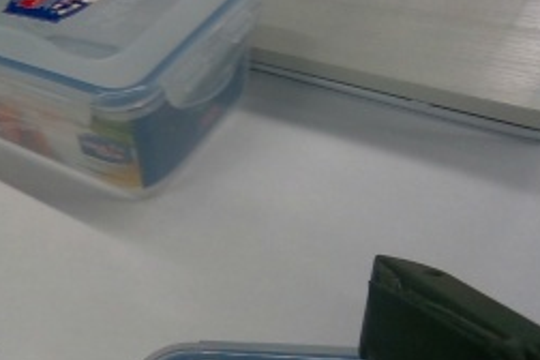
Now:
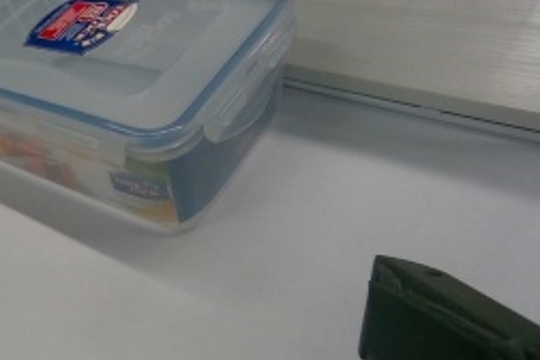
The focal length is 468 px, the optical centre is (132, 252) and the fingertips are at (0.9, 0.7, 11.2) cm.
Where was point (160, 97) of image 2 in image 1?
[126, 61]
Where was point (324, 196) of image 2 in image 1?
[294, 173]
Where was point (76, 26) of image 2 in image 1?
out of view
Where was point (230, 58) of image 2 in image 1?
[195, 31]
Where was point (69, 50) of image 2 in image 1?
[46, 17]
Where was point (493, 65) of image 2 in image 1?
[479, 62]
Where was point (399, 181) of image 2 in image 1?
[376, 164]
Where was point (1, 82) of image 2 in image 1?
out of view
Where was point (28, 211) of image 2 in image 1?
out of view
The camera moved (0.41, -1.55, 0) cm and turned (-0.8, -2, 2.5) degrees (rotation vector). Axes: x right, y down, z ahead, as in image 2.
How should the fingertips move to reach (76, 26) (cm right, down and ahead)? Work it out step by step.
Match in image 1: out of view, so can't triangulate
Estimated depth ~ 24.0 cm
Right of the camera = (x - centre x) * depth / focal length = (76 - 132) * 24.0 / 468 = -2.9 cm
Down from the camera = (y - centre y) * depth / focal length = (26 - 252) * 24.0 / 468 = -11.6 cm
From the fingertips = (right, down, depth) - fingertips = (-2.9, -11.6, 24.0) - (0.9, 0.7, 11.2) = (-3.8, -12.3, 12.8) cm
Between the fingers? no
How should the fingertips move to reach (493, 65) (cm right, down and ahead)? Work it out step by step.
Match in image 1: (479, 62)
Lens distortion: small
Corrected for the turn = (479, 62) rotated by (0.8, 2, -2.5) degrees = (498, 33)
Parallax in y = 33 - 65 = -32 px
Pixels from centre = 33 - 252 = -219 px
Depth = (focal length * move down - pixels from centre * move ahead) / parallax = (468 * (-1.55) - (-219) * 0) / (-32) = (-725.4 - 0) / (-32) = -725.4 / (-32) = 22.7 cm
Right of the camera ~ 17.8 cm
Down from the camera ~ -9.2 cm
From the fingertips = (right, down, depth) - fingertips = (17.8, -9.2, 22.7) - (0.9, 0.7, 11.2) = (16.9, -9.9, 11.5) cm
Between the fingers? no
